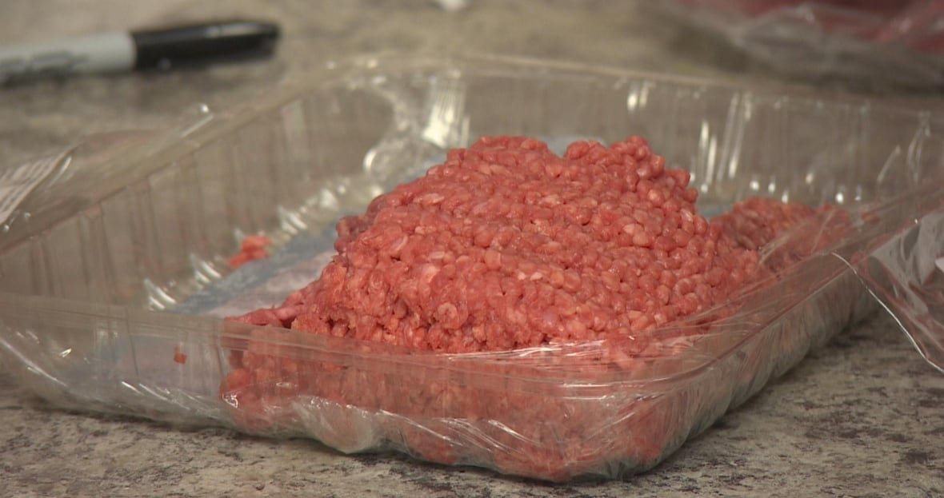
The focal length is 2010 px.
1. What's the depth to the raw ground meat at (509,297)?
18 in
